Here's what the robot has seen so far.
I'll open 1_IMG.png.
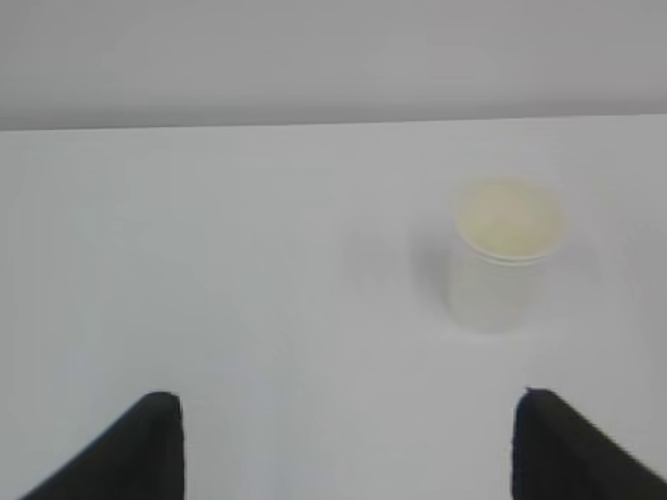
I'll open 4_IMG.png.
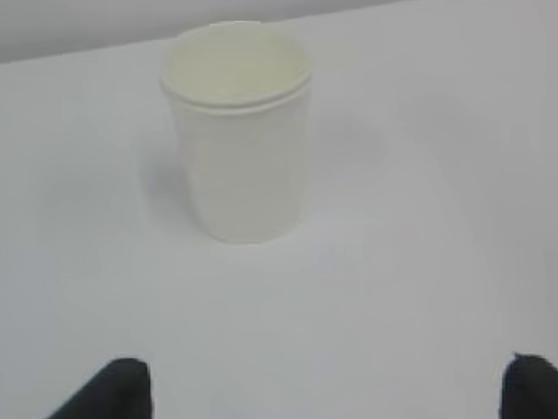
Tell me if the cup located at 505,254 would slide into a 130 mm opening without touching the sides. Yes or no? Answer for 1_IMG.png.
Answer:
Yes.
